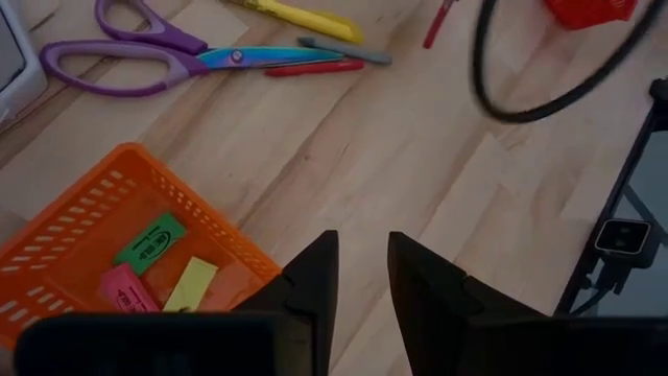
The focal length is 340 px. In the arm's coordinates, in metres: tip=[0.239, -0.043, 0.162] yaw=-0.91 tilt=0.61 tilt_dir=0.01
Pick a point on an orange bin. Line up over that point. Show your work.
Orange bin: at (125, 188)
Where the gripper would land: (264, 240)
Error right in the image ≈ -0.096 m
Error up in the image ≈ 0.035 m
Image right, in the arm's axes = (cos(yaw), sin(yaw)) = (cos(-0.91), sin(-0.91)) = (0.614, -0.790)
Image up, in the arm's axes = (-sin(yaw), cos(yaw)) = (0.790, 0.614)
Move = error right × image right + error up × image up = -0.096 × (0.614, -0.790) + 0.035 × (0.790, 0.614) = (-0.031, 0.097) m
New position = tip + move = (0.239, -0.043) + (-0.031, 0.097) = (0.208, 0.054) m
Distance to move = √((-0.031)² + 0.097²) = 0.102 m
Already lined up (within 0.02 m)? 0.102 ≥ 0.02, so no
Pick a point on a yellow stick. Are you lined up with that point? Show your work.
Yellow stick: at (303, 19)
Where the gripper would land: (264, 240)
Error right in the image ≈ 0.023 m
Error up in the image ≈ 0.182 m
Image right, in the arm's axes = (cos(yaw), sin(yaw)) = (cos(-0.91), sin(-0.91)) = (0.614, -0.790)
Image up, in the arm's axes = (-sin(yaw), cos(yaw)) = (0.790, 0.614)
Move = error right × image right + error up × image up = 0.023 × (0.614, -0.790) + 0.182 × (0.790, 0.614) = (0.158, 0.094) m
New position = tip + move = (0.239, -0.043) + (0.158, 0.094) = (0.397, 0.051) m
Distance to move = √(0.158² + 0.094²) = 0.184 m
Lined up (within 0.02 m)? 0.184 ≥ 0.02, so no
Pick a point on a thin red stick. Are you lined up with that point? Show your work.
Thin red stick: at (313, 68)
Where the gripper would land: (264, 240)
Error right in the image ≈ 0.034 m
Error up in the image ≈ 0.143 m
Image right, in the arm's axes = (cos(yaw), sin(yaw)) = (cos(-0.91), sin(-0.91)) = (0.614, -0.790)
Image up, in the arm's axes = (-sin(yaw), cos(yaw)) = (0.790, 0.614)
Move = error right × image right + error up × image up = 0.034 × (0.614, -0.790) + 0.143 × (0.790, 0.614) = (0.134, 0.061) m
New position = tip + move = (0.239, -0.043) + (0.134, 0.061) = (0.373, 0.018) m
Distance to move = √(0.134² + 0.061²) = 0.147 m
Lined up (within 0.02 m)? 0.147 ≥ 0.02, so no
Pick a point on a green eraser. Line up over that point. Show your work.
Green eraser: at (149, 245)
Where the gripper would land: (264, 240)
Error right in the image ≈ -0.079 m
Error up in the image ≈ -0.003 m
Image right, in the arm's axes = (cos(yaw), sin(yaw)) = (cos(-0.91), sin(-0.91)) = (0.614, -0.790)
Image up, in the arm's axes = (-sin(yaw), cos(yaw)) = (0.790, 0.614)
Move = error right × image right + error up × image up = -0.079 × (0.614, -0.790) + (-0.003) × (0.790, 0.614) = (-0.051, 0.061) m
New position = tip + move = (0.239, -0.043) + (-0.051, 0.061) = (0.188, 0.018) m
Distance to move = √((-0.051)² + 0.061²) = 0.080 m
Already lined up (within 0.02 m)? 0.080 ≥ 0.02, so no
